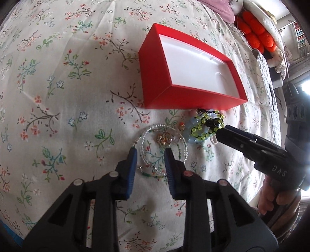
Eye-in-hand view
1. For this image, determine the depth of the open red box at (155,77). Use millimetres. Format: JSON
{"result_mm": 113}
2. For this image, determine the depth of the gold charm at (164,138). Use millimetres. Format: JSON
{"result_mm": 149}
3. For this image, determine the depth of the floral bedspread at (67,96). Use millimetres. Format: JSON
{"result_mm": 106}
